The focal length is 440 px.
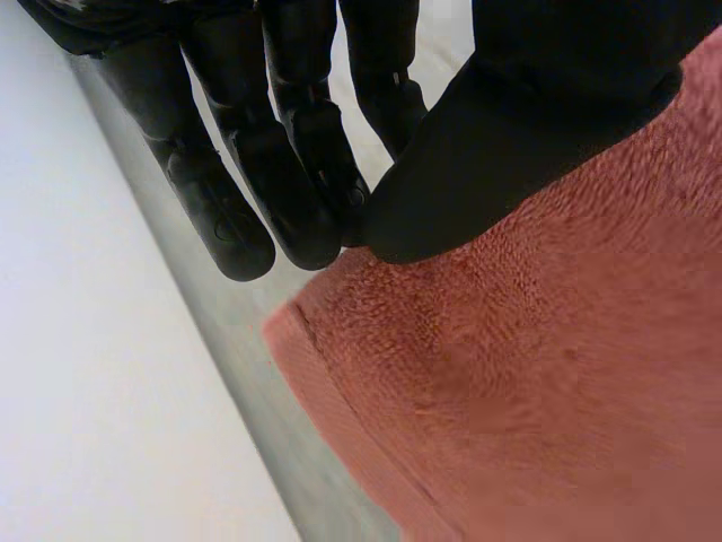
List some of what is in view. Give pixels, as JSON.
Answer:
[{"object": "towel", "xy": [542, 384]}]

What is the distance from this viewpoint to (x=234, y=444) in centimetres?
58.8

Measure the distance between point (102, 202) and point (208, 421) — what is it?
0.389m

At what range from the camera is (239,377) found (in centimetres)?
62.9

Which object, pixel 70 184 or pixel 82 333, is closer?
pixel 82 333

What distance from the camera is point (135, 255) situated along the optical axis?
672 mm

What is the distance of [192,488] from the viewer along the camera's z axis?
52.3cm

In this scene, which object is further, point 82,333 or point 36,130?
point 36,130

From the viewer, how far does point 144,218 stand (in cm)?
73.2

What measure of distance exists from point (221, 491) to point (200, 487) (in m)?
0.028

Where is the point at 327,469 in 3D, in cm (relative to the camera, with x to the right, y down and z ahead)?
(-4.4, 25.0, 56.7)

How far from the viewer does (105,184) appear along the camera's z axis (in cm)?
72.3

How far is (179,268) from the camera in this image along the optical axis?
27.38 inches

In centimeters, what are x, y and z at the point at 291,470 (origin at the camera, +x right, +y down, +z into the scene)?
(-9.3, 25.7, 58.0)

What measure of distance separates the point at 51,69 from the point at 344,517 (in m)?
0.917

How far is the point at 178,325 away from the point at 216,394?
116 mm

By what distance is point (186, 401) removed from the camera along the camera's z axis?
583 mm
